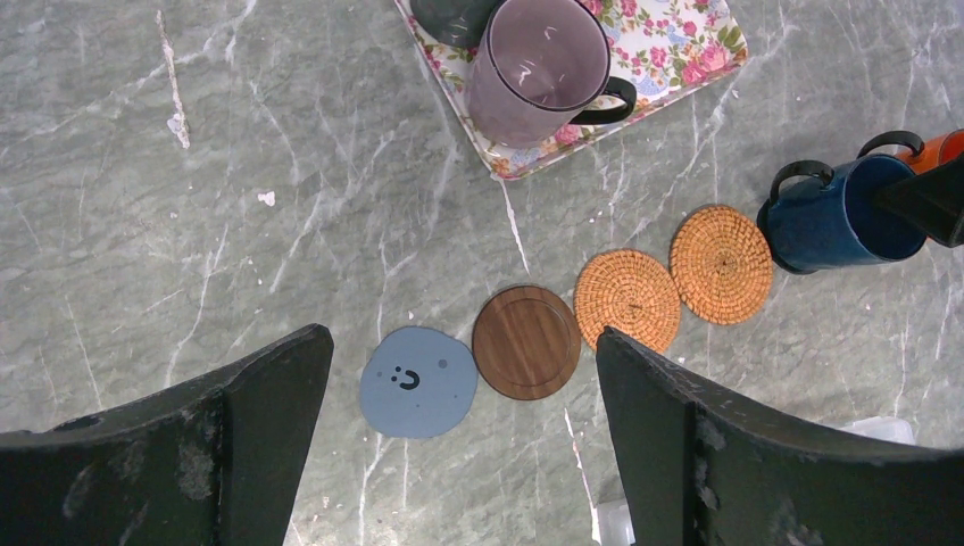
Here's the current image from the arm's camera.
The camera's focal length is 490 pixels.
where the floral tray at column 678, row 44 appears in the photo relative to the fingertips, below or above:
above
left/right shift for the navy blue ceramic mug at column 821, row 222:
28.6 centimeters right
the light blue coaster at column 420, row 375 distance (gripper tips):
23.2 centimeters
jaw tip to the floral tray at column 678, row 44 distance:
43.7 centimeters
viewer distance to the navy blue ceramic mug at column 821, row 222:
40.3 centimeters
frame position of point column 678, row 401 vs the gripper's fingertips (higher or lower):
lower
